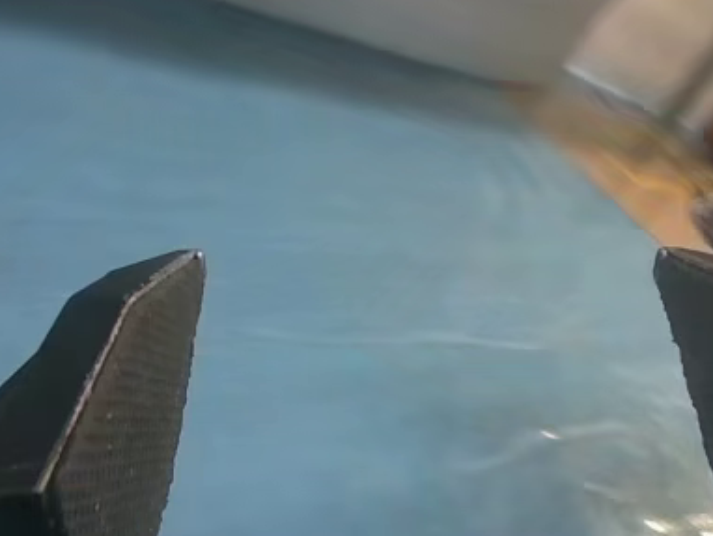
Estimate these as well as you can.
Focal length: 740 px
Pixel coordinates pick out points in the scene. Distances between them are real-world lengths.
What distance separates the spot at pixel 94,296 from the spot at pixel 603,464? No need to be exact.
About 33 cm.
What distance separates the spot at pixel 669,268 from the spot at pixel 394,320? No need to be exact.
About 27 cm.
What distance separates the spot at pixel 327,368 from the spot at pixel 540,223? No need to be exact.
About 33 cm.
